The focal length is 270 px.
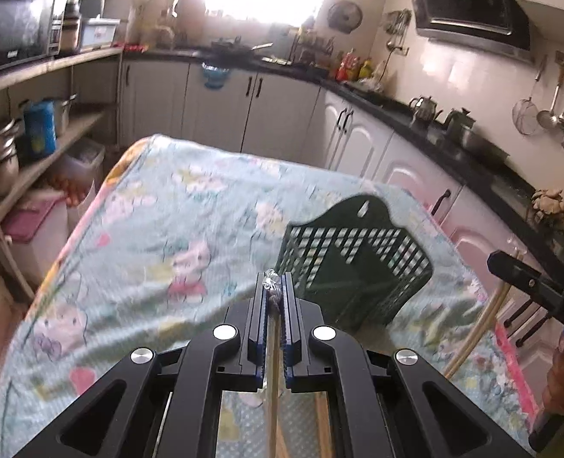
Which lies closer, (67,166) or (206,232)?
(206,232)

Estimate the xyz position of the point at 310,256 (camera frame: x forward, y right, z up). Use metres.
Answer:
(0.308, 0.033, -0.032)

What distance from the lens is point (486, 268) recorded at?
0.518 m

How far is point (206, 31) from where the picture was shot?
60.99 inches

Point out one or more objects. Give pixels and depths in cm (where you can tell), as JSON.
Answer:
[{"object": "dark green slotted utensil basket", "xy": [355, 263]}, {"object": "pale green floral cloth", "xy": [153, 245], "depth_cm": 35.2}, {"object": "wooden chopstick", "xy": [272, 396]}]

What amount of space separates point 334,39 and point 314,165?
1.165 meters

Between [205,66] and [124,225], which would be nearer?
[124,225]

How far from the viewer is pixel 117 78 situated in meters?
1.159

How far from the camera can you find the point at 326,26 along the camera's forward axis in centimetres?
165.5

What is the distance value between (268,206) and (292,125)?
1317 mm

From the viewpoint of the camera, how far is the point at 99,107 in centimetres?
115.5

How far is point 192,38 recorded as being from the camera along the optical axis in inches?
59.75

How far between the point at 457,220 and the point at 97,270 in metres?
0.817

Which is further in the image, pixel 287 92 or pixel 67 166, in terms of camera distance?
pixel 287 92

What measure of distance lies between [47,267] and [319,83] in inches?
67.57

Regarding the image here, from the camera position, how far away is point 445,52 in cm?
110.9

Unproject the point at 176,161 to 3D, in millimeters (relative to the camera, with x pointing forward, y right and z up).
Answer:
(537, -233, 148)

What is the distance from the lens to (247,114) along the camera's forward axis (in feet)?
5.089
